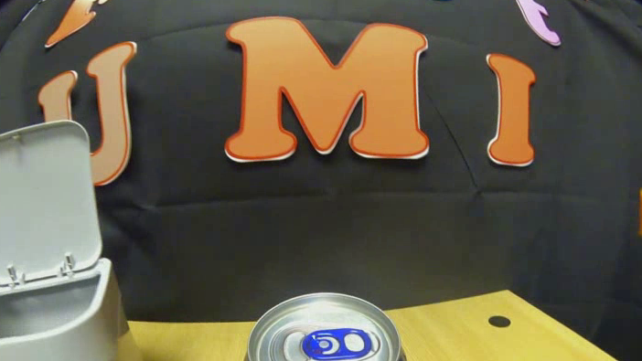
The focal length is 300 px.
In this picture, how far from the camera is the silver pop can at x=323, y=357?
81mm
If you stretched a string from the silver pop can at x=323, y=357 straight to pixel x=216, y=78, how long would it be?
548mm
Say whether pixel x=101, y=298 is located less than 80mm from the camera that shot this. (yes/no)
No
I wonder if pixel x=356, y=309 is further away from the camera than pixel x=216, y=78. (yes/no)
No
